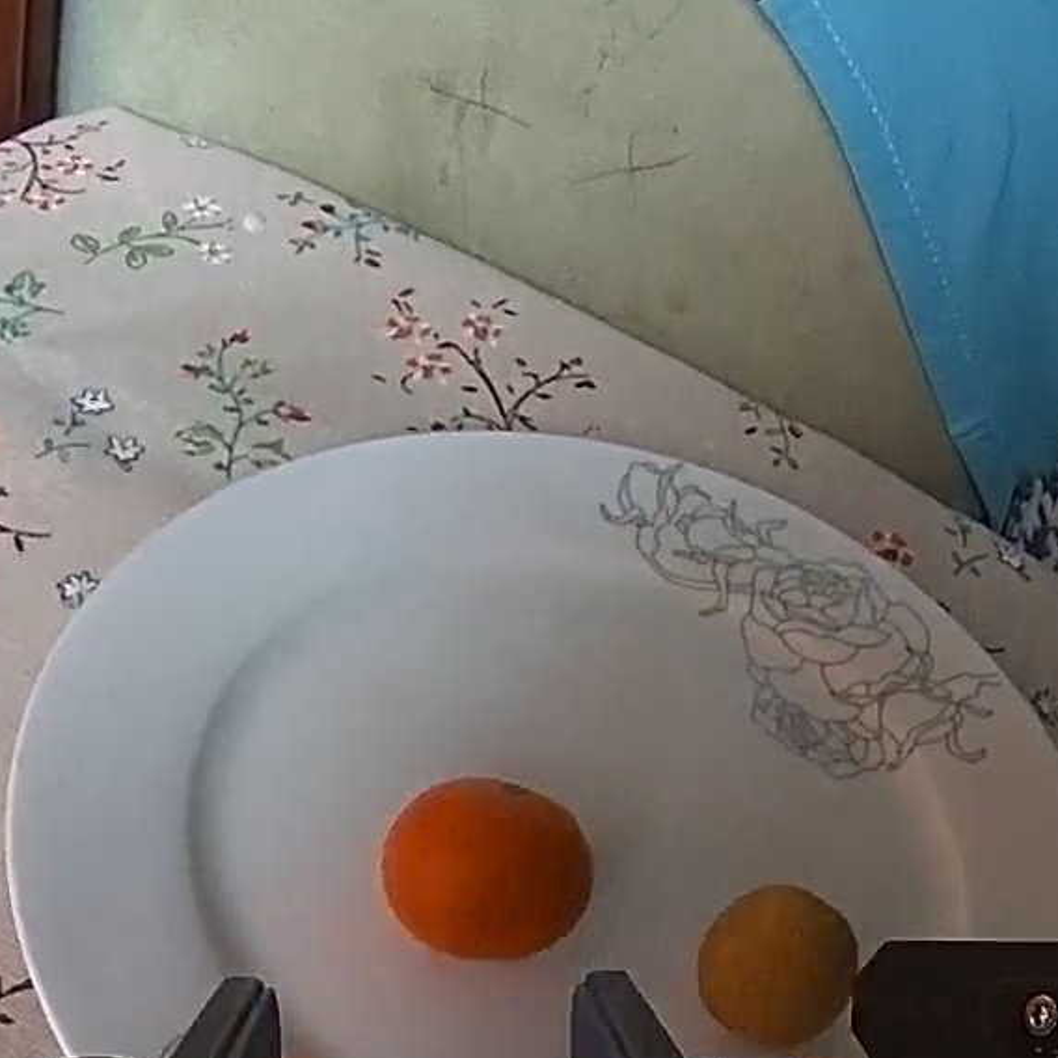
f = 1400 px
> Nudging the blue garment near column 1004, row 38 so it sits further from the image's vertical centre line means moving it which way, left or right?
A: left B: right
B
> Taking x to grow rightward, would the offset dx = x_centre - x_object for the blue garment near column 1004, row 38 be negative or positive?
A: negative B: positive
A
